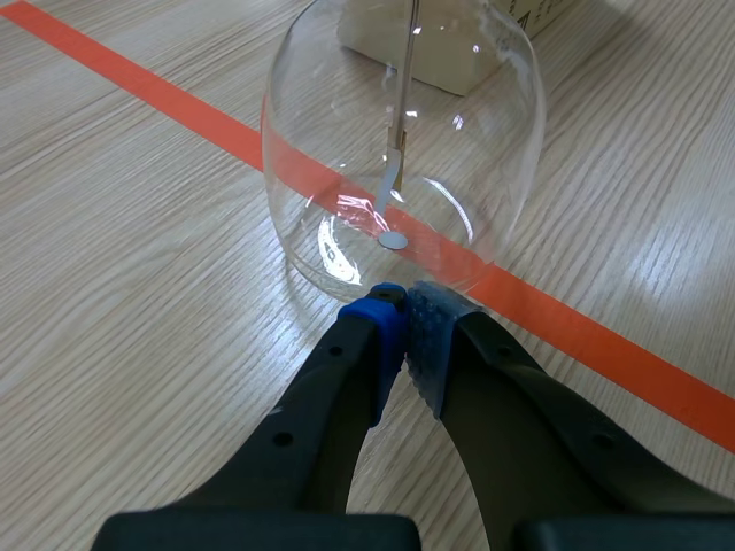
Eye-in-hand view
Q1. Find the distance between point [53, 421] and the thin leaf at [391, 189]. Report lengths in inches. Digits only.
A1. 6.0

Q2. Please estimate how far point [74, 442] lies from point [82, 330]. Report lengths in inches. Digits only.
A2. 1.7

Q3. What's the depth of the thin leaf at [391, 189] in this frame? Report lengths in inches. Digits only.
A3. 7.8

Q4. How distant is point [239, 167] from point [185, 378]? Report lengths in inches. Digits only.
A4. 4.2

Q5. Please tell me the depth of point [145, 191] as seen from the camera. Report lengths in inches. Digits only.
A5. 8.2

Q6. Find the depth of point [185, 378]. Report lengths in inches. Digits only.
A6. 6.3

